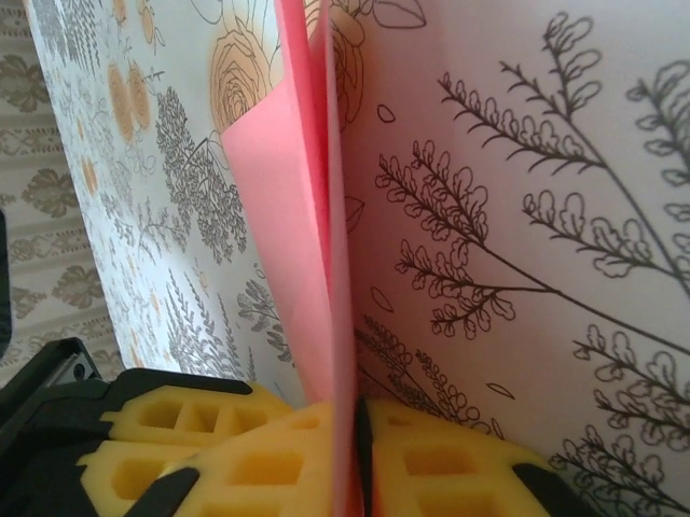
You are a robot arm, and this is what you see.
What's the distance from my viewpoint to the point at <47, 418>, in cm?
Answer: Approximately 10.6cm.
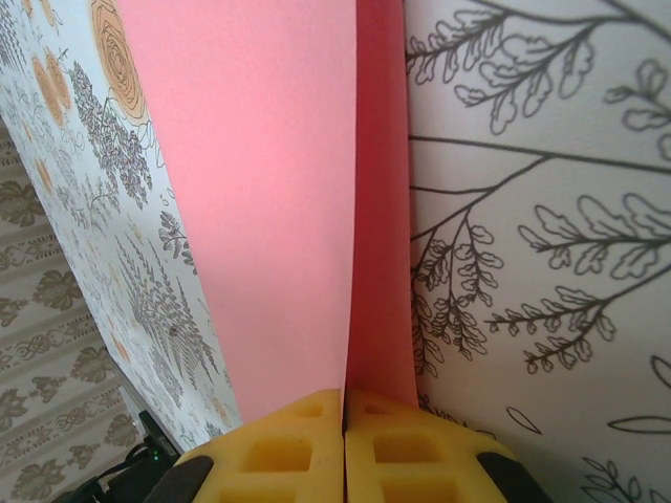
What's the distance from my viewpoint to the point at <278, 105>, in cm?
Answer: Approximately 7.8cm.
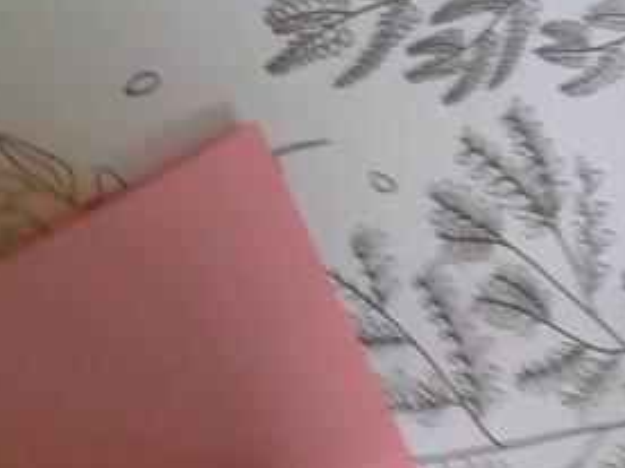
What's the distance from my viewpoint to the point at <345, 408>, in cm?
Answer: Approximately 11.8cm.
